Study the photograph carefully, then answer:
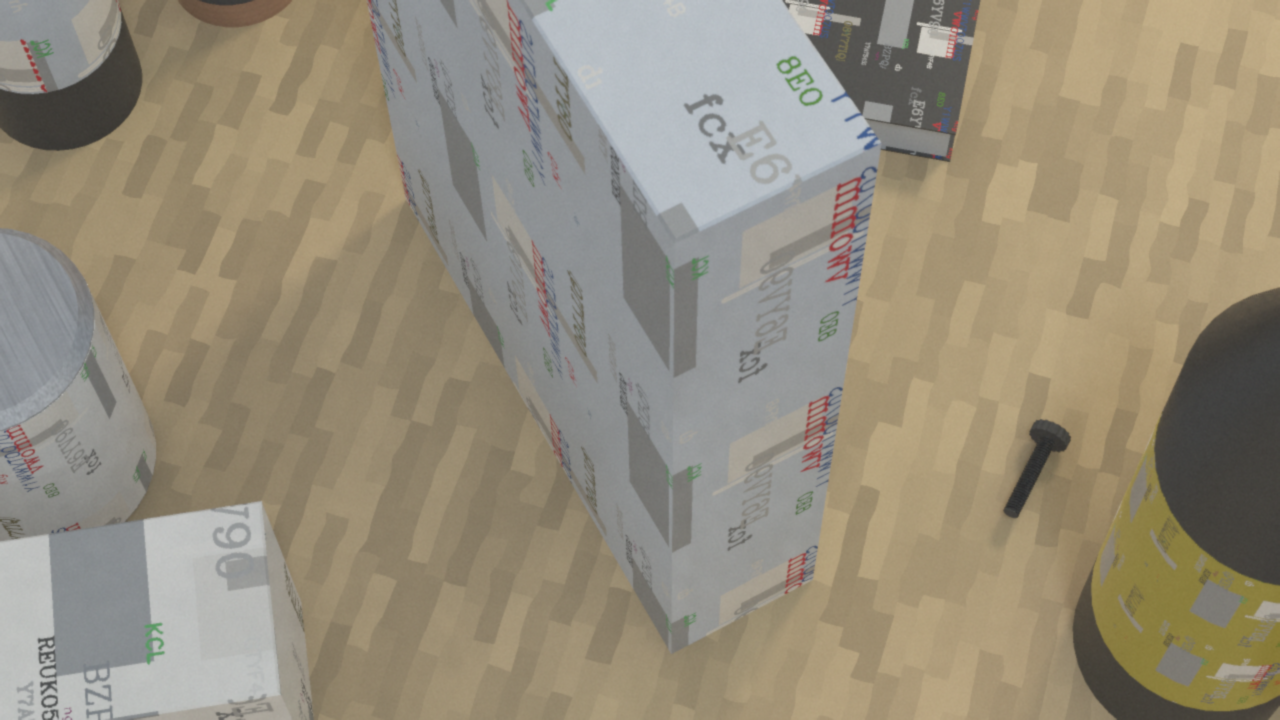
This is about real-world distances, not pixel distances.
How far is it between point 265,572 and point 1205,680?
292 millimetres

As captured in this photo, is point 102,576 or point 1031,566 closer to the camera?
point 102,576

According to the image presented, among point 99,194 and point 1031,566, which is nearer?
point 1031,566

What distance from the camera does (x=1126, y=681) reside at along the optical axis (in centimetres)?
76.1

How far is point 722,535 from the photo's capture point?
727 millimetres

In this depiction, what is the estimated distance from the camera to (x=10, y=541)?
72.4 centimetres

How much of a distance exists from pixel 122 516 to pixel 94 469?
0.04 metres

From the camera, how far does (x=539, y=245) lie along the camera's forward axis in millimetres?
689

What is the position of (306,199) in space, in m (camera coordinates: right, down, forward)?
(-0.126, -0.060, 0.883)

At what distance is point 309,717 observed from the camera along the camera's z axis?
77.8cm

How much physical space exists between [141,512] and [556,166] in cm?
27.8

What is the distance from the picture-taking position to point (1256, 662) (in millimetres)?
707

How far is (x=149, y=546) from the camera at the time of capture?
0.72 metres

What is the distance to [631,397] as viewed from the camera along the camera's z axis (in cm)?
66.7

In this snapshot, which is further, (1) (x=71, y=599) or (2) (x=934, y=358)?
(2) (x=934, y=358)

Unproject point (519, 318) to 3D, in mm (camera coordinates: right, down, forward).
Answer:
(-40, -14, 775)

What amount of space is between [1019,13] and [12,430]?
0.42 metres

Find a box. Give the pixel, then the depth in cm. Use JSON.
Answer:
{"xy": [651, 262], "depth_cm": 57.2}
